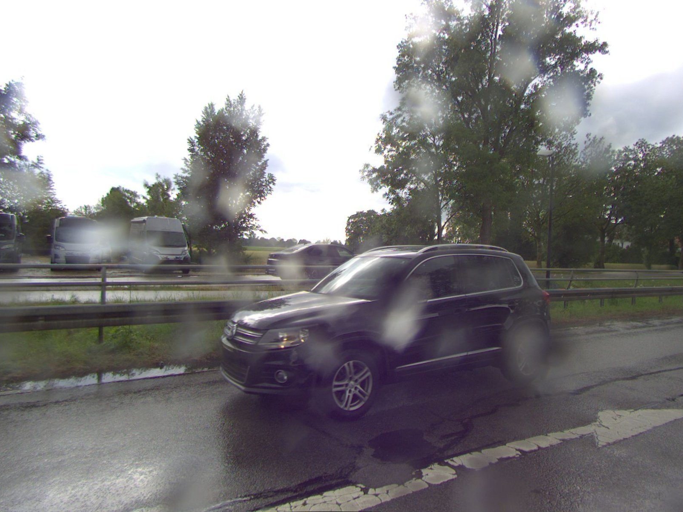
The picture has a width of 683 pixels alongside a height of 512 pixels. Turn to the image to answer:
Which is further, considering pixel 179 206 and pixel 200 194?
pixel 179 206

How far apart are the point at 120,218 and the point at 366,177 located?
18.2 meters

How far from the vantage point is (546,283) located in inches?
222

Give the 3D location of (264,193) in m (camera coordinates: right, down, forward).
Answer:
(-6.27, -4.82, 33.73)

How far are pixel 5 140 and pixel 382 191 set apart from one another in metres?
23.4

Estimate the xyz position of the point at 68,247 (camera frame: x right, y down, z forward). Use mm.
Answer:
(-12411, -369, 18896)

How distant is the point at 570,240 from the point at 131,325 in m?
46.0

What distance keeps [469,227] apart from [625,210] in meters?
19.8

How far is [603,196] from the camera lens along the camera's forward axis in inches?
1716

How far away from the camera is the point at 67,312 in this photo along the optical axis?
5638 mm

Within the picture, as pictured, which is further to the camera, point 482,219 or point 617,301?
point 482,219

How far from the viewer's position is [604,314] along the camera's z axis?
11727 mm

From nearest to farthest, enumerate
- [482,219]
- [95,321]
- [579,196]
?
[95,321] < [482,219] < [579,196]

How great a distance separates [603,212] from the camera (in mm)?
44517

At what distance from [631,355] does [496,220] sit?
31043mm

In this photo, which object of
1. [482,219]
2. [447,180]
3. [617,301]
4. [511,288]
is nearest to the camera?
[511,288]

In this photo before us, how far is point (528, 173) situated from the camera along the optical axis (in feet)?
123

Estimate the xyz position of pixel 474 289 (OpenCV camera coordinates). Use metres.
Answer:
(1.47, 0.35, 4.68)

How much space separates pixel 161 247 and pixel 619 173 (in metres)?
46.6

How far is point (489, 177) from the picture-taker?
29.8m

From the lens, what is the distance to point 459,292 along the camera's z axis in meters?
4.78

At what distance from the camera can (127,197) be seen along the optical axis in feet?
102
